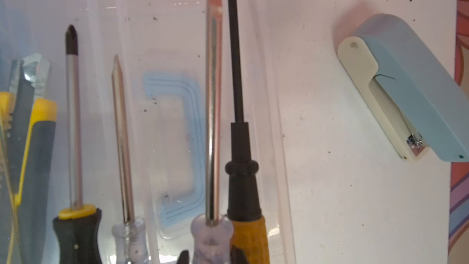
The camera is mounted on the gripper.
Whats the length of the grey-blue stapler @ column 422, row 109
Options: 12.7 inches | 28.0 inches | 5.8 inches | 2.6 inches
5.8 inches
How far is the grey-blue stapler @ column 422, row 109 from where the picture was taken?
Options: 8.3 inches | 13.3 inches
8.3 inches
